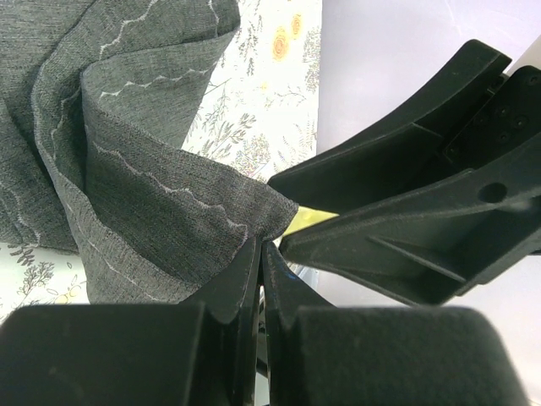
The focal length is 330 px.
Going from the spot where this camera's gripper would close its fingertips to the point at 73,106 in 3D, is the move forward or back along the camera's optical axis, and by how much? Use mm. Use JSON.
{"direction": "forward", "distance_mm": 36}

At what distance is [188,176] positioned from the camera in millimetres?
154

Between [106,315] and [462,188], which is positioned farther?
[462,188]

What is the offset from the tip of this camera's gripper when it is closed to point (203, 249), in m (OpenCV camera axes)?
(-0.028, 0.003, 0.011)

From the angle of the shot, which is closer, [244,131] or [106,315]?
[106,315]

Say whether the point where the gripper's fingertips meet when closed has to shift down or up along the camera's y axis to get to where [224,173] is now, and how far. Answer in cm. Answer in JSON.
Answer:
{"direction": "up", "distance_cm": 3.3}

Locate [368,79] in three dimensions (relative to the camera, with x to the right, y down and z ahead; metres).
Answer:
(0.154, -0.187, 0.486)

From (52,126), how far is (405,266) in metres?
0.193

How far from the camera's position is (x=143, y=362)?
30 millimetres

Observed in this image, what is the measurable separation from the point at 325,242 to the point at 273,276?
42 millimetres

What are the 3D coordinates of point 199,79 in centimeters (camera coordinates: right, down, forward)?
(-4.9, -9.7, 25.2)

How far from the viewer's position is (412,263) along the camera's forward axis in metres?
0.150

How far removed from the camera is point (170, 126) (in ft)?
0.814

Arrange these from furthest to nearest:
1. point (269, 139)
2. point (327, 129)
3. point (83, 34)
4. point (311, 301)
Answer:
1. point (327, 129)
2. point (269, 139)
3. point (83, 34)
4. point (311, 301)

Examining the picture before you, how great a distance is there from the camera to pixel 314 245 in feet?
0.438

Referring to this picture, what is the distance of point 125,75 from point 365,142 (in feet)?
0.506

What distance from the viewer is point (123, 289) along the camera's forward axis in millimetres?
153

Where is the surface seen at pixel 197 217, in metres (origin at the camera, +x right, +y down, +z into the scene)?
(-0.032, 0.006, 0.158)

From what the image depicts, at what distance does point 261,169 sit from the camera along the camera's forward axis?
409 mm

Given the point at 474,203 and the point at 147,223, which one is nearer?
the point at 474,203

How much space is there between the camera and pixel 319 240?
132 millimetres

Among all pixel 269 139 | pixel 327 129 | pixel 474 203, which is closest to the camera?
pixel 474 203

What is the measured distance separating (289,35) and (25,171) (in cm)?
31.2

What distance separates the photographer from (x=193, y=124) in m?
0.283

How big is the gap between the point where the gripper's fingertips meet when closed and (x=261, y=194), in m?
0.024

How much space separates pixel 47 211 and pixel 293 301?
16.3cm

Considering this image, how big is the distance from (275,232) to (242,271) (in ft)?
0.173
